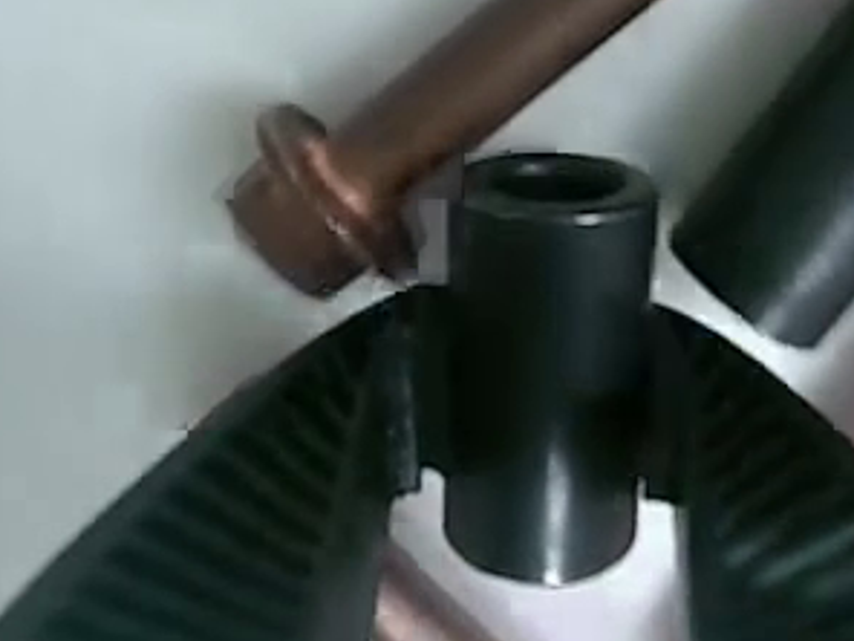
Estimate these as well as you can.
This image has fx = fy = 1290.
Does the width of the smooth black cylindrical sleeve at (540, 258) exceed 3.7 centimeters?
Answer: no
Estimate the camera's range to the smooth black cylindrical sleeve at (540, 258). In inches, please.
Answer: Estimated at 4.3 inches.
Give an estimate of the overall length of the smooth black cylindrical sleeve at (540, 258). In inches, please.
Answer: About 1.6 inches, I think.
